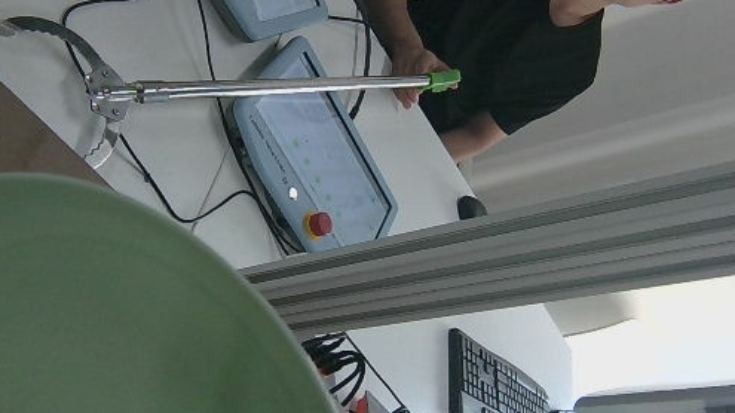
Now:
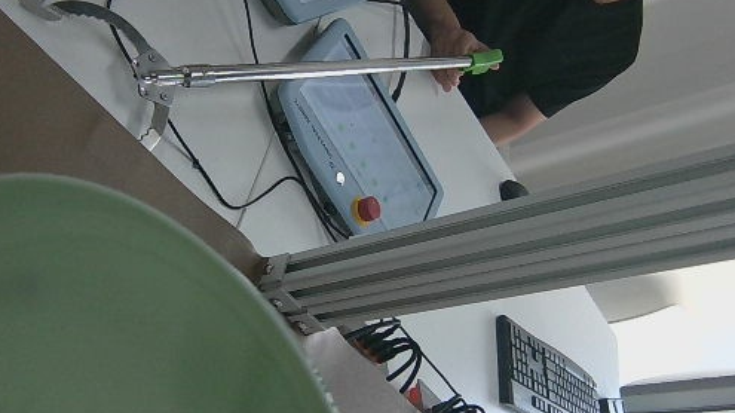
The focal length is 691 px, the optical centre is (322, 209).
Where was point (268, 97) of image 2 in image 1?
[223, 112]
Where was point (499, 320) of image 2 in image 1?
[451, 332]
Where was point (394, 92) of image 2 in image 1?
[352, 109]
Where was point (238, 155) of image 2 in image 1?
[191, 169]
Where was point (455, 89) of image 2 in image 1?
[415, 106]
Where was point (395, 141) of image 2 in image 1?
[351, 157]
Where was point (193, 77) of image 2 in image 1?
[146, 94]
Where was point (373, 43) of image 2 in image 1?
[333, 61]
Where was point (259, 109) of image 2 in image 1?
[214, 124]
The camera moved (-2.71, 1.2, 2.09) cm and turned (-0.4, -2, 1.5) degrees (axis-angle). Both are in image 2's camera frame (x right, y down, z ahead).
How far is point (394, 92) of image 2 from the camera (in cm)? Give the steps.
Match in image 1: (352, 109)
Lens distortion: small
Without the rotation = (352, 109) rotated by (0.4, 2, -1.5) degrees = (374, 103)
Shift in x = 374 − 394 = -20 px
Pixels from centre = 374 − 322 = 52 px
Depth = (focal length × move right − pixels from centre × move ahead) / shift = (691 × (-2.71) − 52 × 2.09) / (-20) = (-1872.61 − 108.68) / (-20) = -1981.29 / (-20) = 99.1 cm
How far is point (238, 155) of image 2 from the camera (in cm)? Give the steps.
Match in image 1: (191, 169)
Lens distortion: small
Without the rotation = (191, 169) rotated by (0.4, 2, -1.5) degrees = (215, 168)
Shift in x = 215 − 238 = -23 px
Pixels from centre = 215 − 322 = -107 px
Depth = (focal length × move right − pixels from centre × move ahead) / shift = (691 × (-2.71) − (-107) × 2.09) / (-23) = (-1872.61 − (-223.63)) / (-23) = -1648.98 / (-23) = 71.7 cm
